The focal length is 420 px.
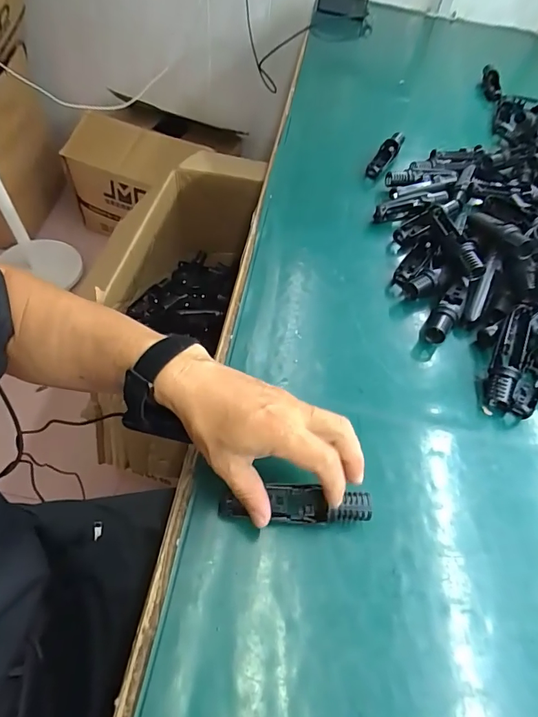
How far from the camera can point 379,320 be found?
53.0cm

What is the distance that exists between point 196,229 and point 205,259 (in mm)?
99

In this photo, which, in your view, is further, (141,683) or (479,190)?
(479,190)

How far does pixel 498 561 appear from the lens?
36.1cm

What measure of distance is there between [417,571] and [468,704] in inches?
3.44

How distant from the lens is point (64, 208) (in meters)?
1.726

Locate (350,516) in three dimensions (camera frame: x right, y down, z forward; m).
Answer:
(0.068, 0.132, 0.351)

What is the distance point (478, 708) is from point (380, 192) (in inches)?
25.52

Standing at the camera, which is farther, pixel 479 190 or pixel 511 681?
pixel 479 190

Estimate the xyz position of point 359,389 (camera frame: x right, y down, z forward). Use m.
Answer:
(0.096, 0.033, 0.446)

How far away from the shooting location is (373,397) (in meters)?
0.442

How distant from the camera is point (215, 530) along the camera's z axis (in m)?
0.350

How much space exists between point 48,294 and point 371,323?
353 mm

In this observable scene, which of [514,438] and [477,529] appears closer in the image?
[477,529]

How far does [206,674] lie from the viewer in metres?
0.292

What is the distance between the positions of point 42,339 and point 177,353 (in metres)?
0.113

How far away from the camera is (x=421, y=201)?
24.90 inches

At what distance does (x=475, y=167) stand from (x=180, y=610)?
2.504ft

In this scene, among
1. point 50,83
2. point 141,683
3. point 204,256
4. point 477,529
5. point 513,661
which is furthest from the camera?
point 50,83

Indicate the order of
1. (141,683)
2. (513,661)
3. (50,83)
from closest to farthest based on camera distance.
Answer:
(141,683) → (513,661) → (50,83)

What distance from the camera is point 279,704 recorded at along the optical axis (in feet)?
0.949

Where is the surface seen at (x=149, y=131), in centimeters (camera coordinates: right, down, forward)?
(-42.8, -81.6, 151.6)

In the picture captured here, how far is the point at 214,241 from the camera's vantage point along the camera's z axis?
0.991m
